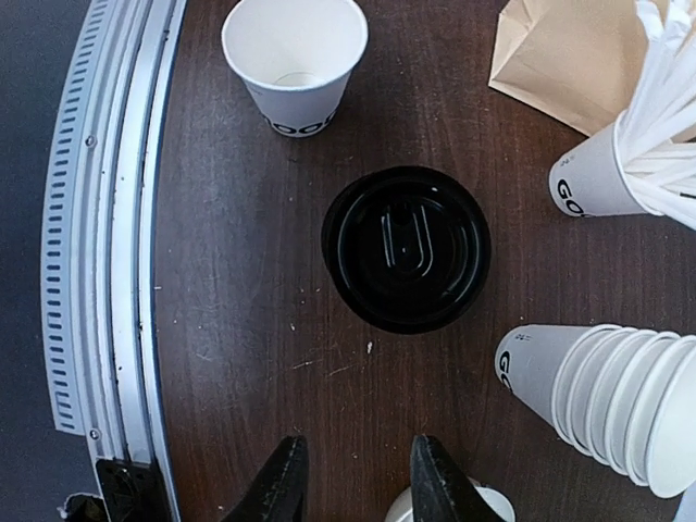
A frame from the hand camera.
how to center the jaws on the cup at pixel [294, 51]? left or right, up or down, how much

left 1.8 inches / up 5.1 inches

Would you say the end effector should go up or down, in its camera view, to point directly at the black plastic dome lid?

up

i need the depth for the black plastic dome lid

approximately 8.1 inches

lateral/vertical alignment correction for the brown paper bag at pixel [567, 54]

right 6.8 inches / up 5.7 inches

how much do we shift the wrist sideways to center the fingers on the black plastic dome lid

right 1.1 inches

